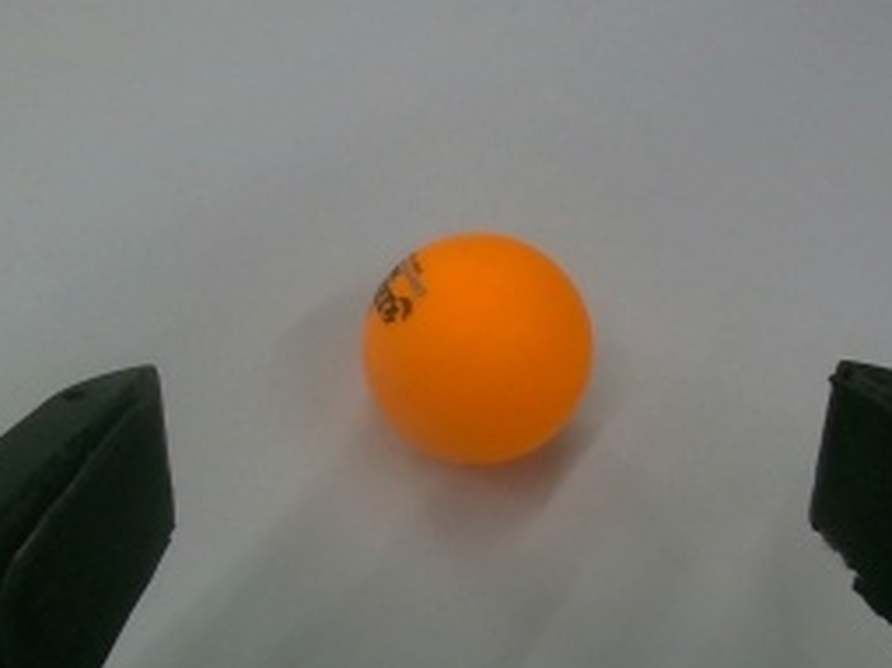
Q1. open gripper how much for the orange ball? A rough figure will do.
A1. About 4 centimetres

